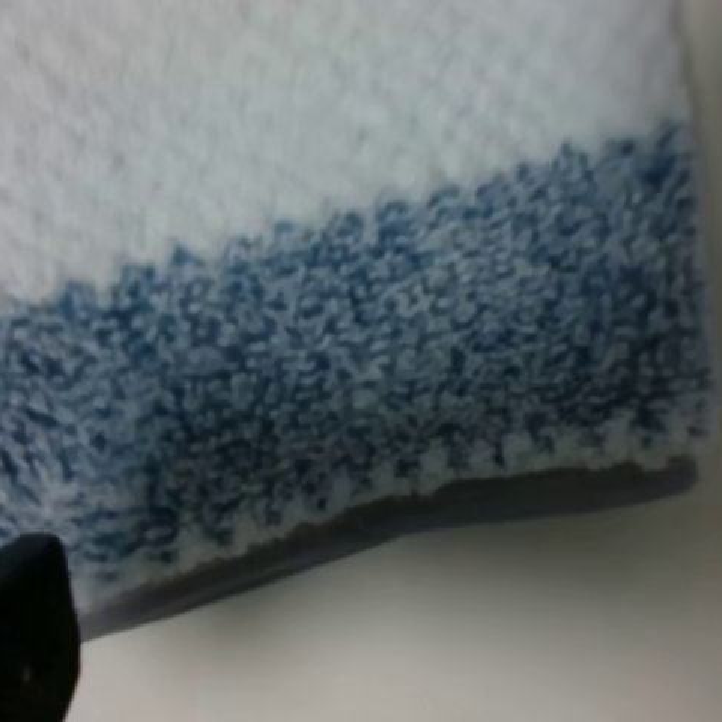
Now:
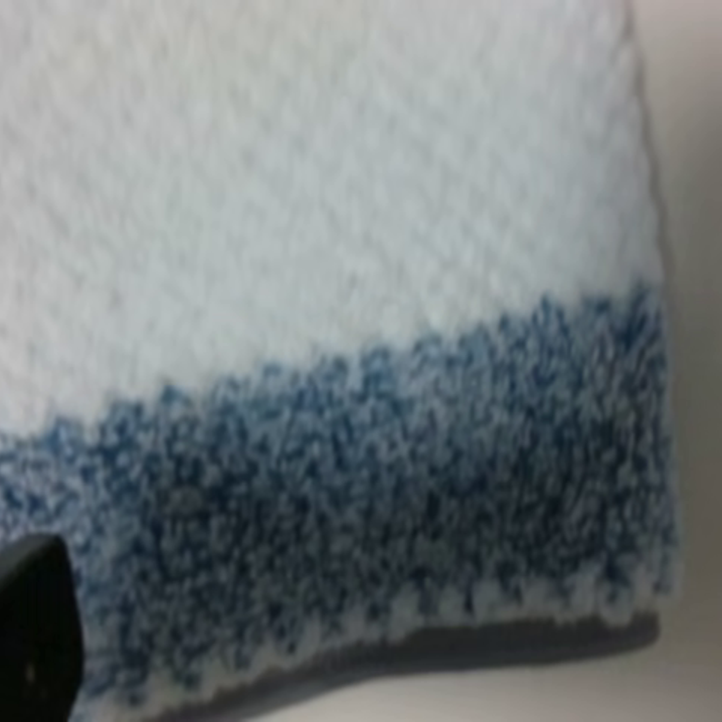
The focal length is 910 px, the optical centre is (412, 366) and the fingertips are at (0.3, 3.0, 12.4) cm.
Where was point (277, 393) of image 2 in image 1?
[290, 250]
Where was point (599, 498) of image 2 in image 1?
[630, 345]
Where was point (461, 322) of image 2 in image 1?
[478, 172]
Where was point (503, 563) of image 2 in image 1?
[532, 415]
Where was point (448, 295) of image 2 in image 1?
[464, 143]
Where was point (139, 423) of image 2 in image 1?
[151, 285]
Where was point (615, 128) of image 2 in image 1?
out of view
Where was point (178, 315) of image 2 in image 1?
[183, 174]
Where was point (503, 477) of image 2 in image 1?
[529, 329]
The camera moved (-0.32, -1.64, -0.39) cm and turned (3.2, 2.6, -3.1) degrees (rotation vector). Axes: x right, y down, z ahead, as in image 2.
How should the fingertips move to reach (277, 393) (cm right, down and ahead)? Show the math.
In image 1: (290, 250)
Lens distortion: small
Without the rotation = (290, 250) rotated by (-3.2, -2.6, 3.1) degrees = (254, 293)
Disparity in y = 293 − 393 = -100 px
Pixels from centre = 293 − 366 = -73 px
Depth = (focal length × move down − pixels from centre × move ahead) ÷ disparity = (910 × (-1.64) − (-73) × (-0.39)) ÷ (-100) = (-1492.4 − 28.47) ÷ (-100) = -1520.87 ÷ (-100) = 15.2 cm
Right of the camera = (x − centre x) × depth ÷ focal length = (277 − 412) × 15.2 ÷ 910 = -2.3 cm
Down from the camera = (y − centre y) × depth ÷ focal length = (393 − 366) × 15.2 ÷ 910 = 0.5 cm
Offset = (right, down, depth) − fingertips = (-2.3, 0.5, 15.2) − (0.3, 3.0, 12.4) = (-2.6, -2.5, 2.8) cm
Would the fingertips close on that exact spot? no
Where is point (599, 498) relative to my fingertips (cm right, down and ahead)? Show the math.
In image 1: (630, 345)
Lens distortion: small
Without the rotation = (630, 345) rotated by (-3.2, -2.6, 3.1) degrees = (586, 406)
Disparity in y = 406 − 498 = -92 px
Pixels from centre = 406 − 366 = 40 px
Depth = (focal length × move down − pixels from centre × move ahead) ÷ disparity = (910 × (-1.64) − 40 × (-0.39)) ÷ (-92) = (-1492.4 − (-15.6)) ÷ (-92) = -1476.8 ÷ (-92) = 16.1 cm
Right of the camera = (x − centre x) × depth ÷ focal length = (599 − 412) × 16.1 ÷ 910 = 3.3 cm
Down from the camera = (y − centre y) × depth ÷ focal length = (498 − 366) × 16.1 ÷ 910 = 2.3 cm
Offset = (right, down, depth) − fingertips = (3.3, 2.3, 16.1) − (0.3, 3.0, 12.4) = (3.0, -0.7, 3.7) cm
Would the fingertips close on that exact spot? no
